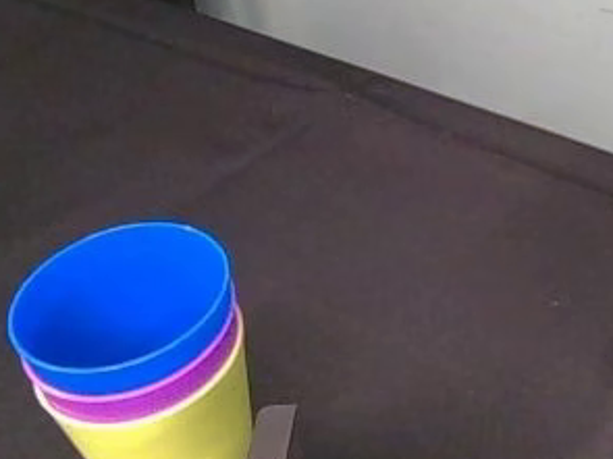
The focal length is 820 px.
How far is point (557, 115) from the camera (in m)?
0.815
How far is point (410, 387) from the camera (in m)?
0.334
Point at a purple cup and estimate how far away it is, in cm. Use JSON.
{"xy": [144, 401], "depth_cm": 22.3}
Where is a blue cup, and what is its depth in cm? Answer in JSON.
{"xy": [125, 304], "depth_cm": 27.4}
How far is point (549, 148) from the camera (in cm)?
46.6
